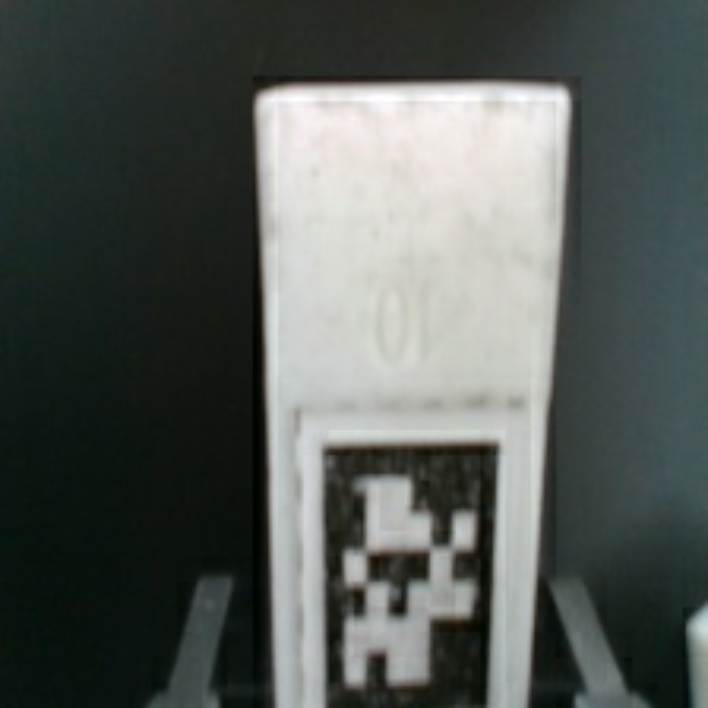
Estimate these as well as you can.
### I'd like the distance from the camera to the spot at pixel x=690, y=48. Report lengths in cm. No need to be exact. Leave out the unit.
12

### Compute the depth of the spot at pixel x=674, y=583 in camera coordinates. Report lengths in cm. No need to be exact. Leave out the unit.
13

